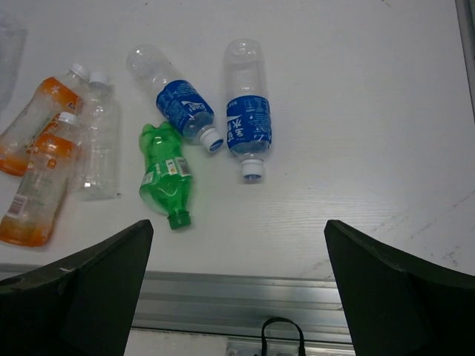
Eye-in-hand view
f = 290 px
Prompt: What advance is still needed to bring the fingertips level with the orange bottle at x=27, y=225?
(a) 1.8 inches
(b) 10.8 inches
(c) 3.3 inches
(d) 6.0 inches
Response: d

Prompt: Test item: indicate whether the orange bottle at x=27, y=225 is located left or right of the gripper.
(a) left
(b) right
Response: a

